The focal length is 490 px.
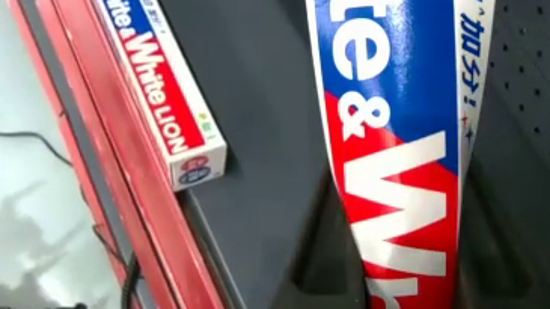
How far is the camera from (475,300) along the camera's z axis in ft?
0.249

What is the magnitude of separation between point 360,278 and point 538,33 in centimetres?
38.3

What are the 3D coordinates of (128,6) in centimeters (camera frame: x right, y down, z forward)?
(-9.3, -9.6, 34.8)

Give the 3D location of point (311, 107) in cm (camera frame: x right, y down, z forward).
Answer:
(2.9, -3.6, 39.2)

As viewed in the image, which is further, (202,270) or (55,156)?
(55,156)

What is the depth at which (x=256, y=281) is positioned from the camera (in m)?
0.317

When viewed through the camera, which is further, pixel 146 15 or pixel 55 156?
pixel 55 156

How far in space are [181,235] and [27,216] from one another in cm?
98.1

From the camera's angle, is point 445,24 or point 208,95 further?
point 208,95

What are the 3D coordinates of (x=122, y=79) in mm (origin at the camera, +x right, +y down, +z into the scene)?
(-98, -49, 352)

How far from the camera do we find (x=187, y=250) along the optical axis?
0.325m

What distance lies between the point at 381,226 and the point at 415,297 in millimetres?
15

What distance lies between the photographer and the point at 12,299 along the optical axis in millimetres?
1111

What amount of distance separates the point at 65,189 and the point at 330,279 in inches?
48.17

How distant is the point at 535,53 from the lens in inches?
15.50

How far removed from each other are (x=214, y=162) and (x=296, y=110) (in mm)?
91

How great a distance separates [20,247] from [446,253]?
4.026 ft

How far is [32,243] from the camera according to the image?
1161 millimetres

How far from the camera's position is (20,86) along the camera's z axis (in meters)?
1.317

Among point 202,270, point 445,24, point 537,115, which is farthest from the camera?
point 537,115

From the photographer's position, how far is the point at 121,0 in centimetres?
35.0

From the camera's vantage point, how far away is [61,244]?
116.1cm

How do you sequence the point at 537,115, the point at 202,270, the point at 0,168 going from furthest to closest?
the point at 0,168 > the point at 537,115 > the point at 202,270
